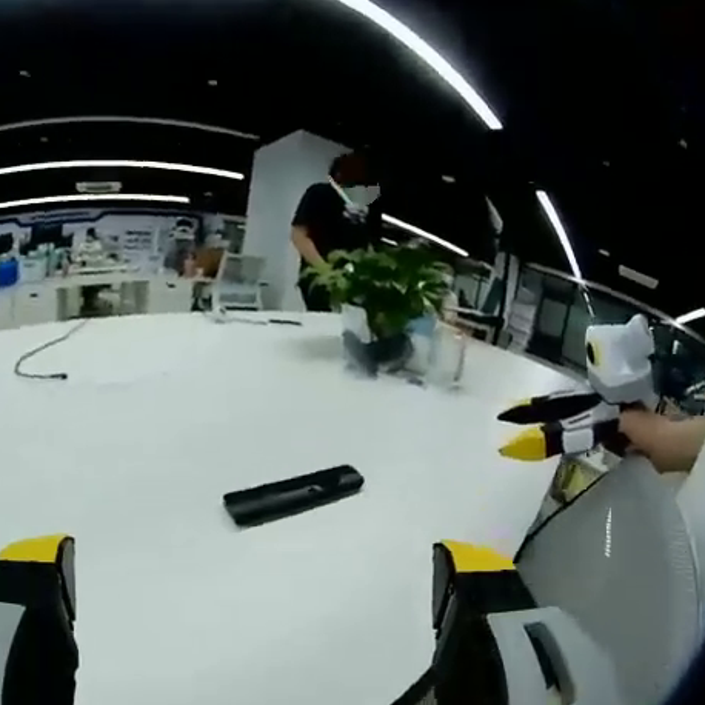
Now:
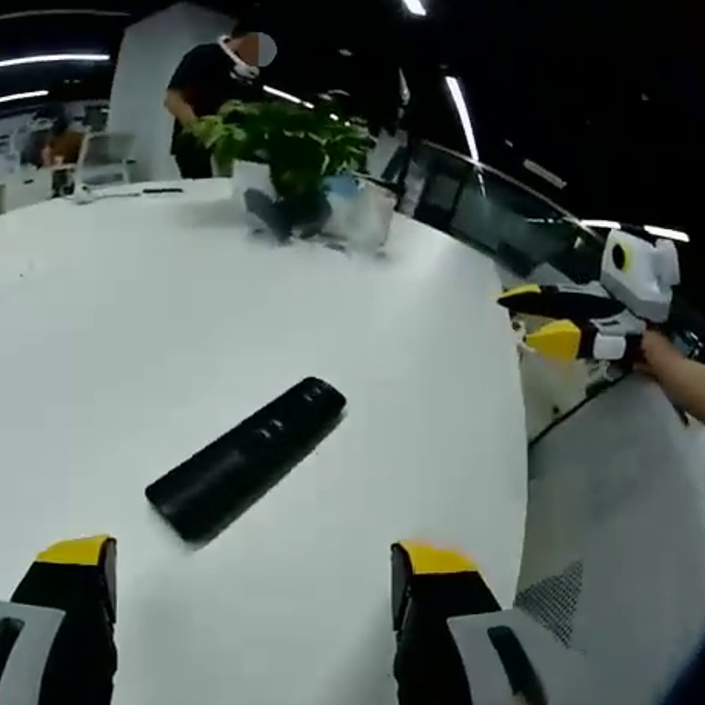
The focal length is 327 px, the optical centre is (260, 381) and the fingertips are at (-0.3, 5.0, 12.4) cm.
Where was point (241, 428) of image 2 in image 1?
[290, 481]
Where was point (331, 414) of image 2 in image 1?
[351, 488]
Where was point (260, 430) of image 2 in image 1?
[305, 488]
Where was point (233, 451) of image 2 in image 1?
[281, 489]
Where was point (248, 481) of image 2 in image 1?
[285, 505]
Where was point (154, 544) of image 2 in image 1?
[218, 524]
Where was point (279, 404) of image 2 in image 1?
[320, 474]
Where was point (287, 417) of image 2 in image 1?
[323, 484]
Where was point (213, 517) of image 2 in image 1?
[258, 516]
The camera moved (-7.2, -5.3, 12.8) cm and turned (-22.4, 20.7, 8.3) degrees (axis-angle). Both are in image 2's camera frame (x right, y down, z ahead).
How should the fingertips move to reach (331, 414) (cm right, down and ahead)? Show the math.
Match in image 1: (351, 488)
Lens distortion: too large to triangulate
Estimated depth ≈ 22.2 cm
Right of the camera = (x - centre x) × depth / focal length = (331 - 260) × 22.2 / 327 = 4.8 cm
Down from the camera = (y - centre y) × depth / focal length = (414 - 381) × 22.2 / 327 = 2.2 cm
From the fingertips = (right, down, depth) - fingertips = (4.8, 2.2, 22.2) - (-0.3, 5.0, 12.4) = (5.1, -2.8, 9.8) cm
Would closing now pinch that exact spot? no
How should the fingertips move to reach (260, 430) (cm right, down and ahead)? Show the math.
Match in image 1: (305, 488)
Lens distortion: too large to triangulate
Estimated depth ≈ 19.7 cm
Right of the camera = (x - centre x) × depth / focal length = (260 - 260) × 19.7 / 327 = 0.0 cm
Down from the camera = (y - centre y) × depth / focal length = (430 - 381) × 19.7 / 327 = 3.0 cm
From the fingertips = (right, down, depth) - fingertips = (0.0, 3.0, 19.7) - (-0.3, 5.0, 12.4) = (0.3, -2.0, 7.3) cm
Would closing now pinch that exact spot? no
